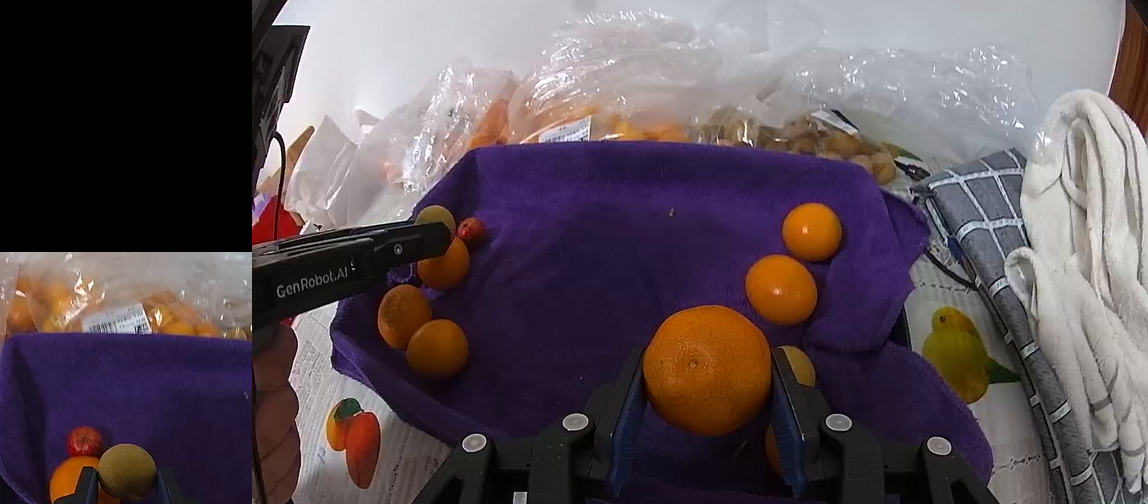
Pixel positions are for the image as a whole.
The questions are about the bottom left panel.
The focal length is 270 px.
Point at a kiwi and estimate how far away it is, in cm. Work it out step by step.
Pixel: (126, 471)
Edges: (126, 443), (126, 498)
Size in pixels = 498 − 443 = 55 px
Actual size ≈ 2.5 cm
Depth = focal length × actual size ÷ size in pixels = 270 × 2.5 ÷ 55 = 12.3 cm
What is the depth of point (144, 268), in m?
0.219
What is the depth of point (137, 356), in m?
0.209
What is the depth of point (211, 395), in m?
0.220
